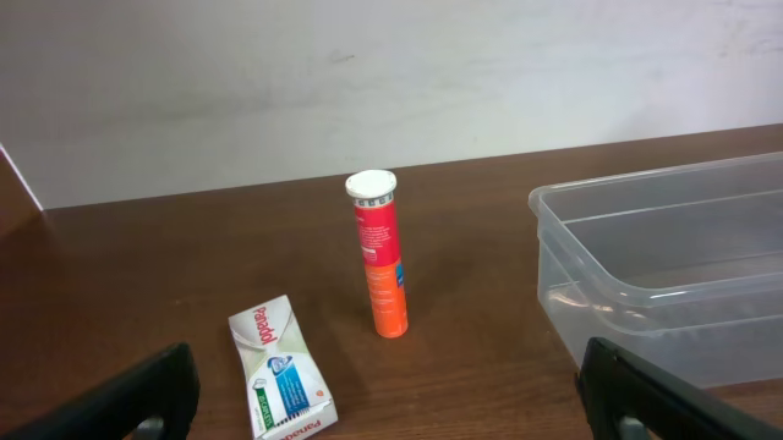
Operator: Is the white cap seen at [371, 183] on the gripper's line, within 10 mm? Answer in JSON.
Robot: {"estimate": false}
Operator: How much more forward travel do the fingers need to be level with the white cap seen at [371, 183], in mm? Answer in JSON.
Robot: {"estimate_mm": 180}
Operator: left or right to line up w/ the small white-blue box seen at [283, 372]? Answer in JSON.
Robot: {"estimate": "left"}
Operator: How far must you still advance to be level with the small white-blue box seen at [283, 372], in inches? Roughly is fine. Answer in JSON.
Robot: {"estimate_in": 5}
